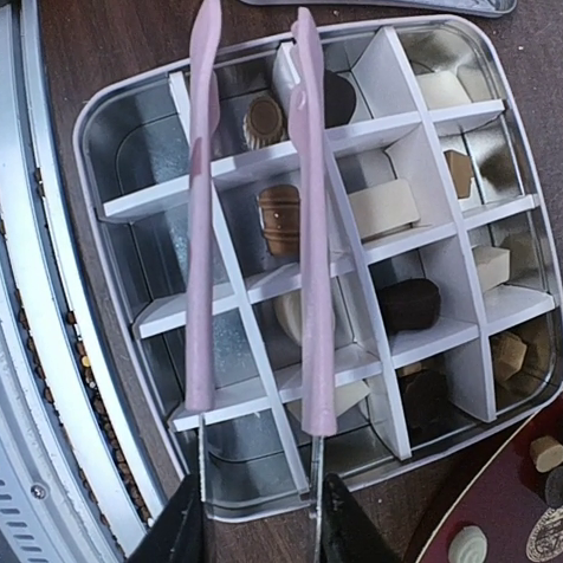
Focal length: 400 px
**To move the white box at [384, 207] to the centre of the picture, should it be slid right or left?**
left

**To centre the white box at [384, 207] by extending the frame, which side should I extend, right or left?**
right

